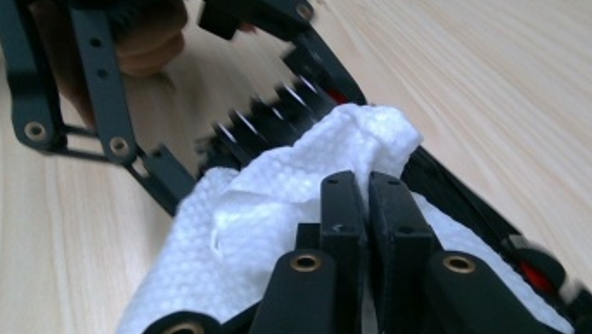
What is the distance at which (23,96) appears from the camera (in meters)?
0.117

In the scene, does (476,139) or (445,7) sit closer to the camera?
(476,139)

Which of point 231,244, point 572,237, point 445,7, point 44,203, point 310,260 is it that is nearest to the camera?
point 310,260

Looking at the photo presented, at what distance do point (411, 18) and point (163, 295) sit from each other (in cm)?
23.1

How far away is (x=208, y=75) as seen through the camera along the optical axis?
22.6cm

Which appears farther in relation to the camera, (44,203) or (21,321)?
(44,203)

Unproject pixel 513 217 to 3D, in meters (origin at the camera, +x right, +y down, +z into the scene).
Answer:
(0.091, 0.021, 0.151)

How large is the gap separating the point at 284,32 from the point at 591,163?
151mm

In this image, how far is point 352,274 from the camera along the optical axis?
0.072 meters

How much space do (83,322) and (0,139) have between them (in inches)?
4.84

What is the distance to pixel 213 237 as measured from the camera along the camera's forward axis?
0.099 m

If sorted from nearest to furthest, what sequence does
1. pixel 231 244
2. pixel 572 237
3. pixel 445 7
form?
pixel 231 244, pixel 572 237, pixel 445 7

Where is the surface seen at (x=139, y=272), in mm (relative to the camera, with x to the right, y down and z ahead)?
(-61, 42, 152)

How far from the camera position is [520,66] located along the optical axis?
0.210m

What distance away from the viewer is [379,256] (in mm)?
75

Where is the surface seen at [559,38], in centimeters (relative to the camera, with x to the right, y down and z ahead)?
(16.4, -8.0, 22.3)

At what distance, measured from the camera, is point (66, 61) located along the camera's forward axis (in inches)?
5.43

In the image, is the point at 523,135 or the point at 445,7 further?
the point at 445,7

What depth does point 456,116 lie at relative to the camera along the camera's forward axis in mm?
189

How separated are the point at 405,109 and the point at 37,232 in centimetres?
18.1

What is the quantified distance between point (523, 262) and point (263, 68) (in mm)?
175

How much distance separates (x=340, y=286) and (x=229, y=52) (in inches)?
7.79

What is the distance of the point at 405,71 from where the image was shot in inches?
8.46
